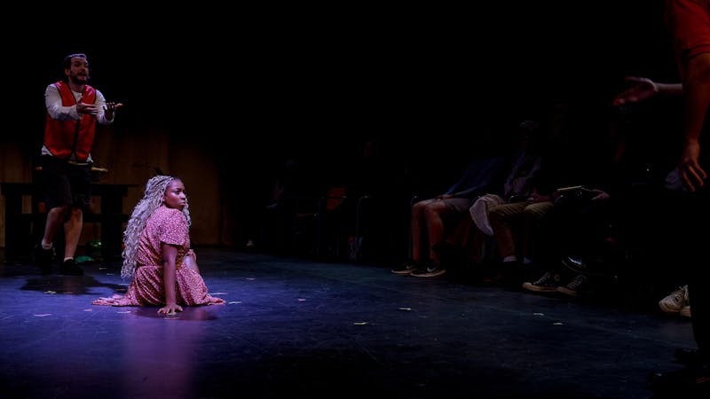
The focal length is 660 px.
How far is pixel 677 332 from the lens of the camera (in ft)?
8.80

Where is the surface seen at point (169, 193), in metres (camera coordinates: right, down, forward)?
(-0.93, -0.03, 3.31)

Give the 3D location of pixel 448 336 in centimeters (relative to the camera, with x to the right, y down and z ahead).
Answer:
(36, 53, 253)

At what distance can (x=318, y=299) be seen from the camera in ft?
11.8

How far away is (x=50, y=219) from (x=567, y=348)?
3.76 meters

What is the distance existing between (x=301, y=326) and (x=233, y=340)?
0.41 meters

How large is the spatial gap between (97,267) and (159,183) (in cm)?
235

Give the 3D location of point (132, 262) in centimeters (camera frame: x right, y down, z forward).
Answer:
(-114, 32, 338)

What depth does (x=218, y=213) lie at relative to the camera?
9312 mm

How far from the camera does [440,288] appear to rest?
422 centimetres

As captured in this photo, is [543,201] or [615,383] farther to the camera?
[543,201]

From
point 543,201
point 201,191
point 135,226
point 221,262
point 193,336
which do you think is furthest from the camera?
point 201,191

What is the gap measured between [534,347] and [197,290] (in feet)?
5.70

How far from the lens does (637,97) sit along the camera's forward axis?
1762 millimetres

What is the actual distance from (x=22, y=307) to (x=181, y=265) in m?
0.75

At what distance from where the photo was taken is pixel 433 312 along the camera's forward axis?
10.4 feet

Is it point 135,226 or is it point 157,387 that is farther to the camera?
point 135,226

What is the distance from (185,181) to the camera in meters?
8.98

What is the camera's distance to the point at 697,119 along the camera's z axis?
163 cm

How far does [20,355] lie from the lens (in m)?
2.06

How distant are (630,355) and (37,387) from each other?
1833 mm

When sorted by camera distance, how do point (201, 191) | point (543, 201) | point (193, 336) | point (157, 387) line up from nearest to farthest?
1. point (157, 387)
2. point (193, 336)
3. point (543, 201)
4. point (201, 191)
